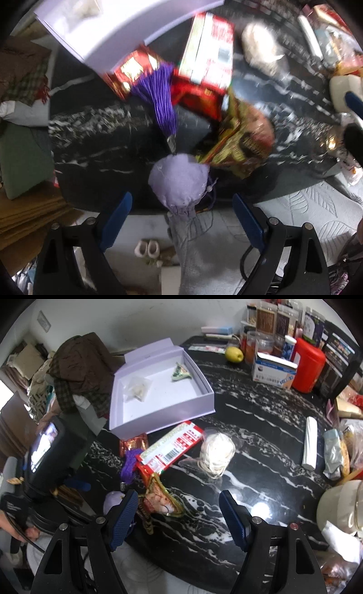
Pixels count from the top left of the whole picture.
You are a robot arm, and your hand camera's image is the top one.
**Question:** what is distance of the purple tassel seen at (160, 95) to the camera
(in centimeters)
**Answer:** The depth is 11.5 cm.

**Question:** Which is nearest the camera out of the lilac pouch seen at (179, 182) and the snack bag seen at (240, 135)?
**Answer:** The nearer one is the snack bag.

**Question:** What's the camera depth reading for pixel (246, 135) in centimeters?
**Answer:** About 10.8 cm.

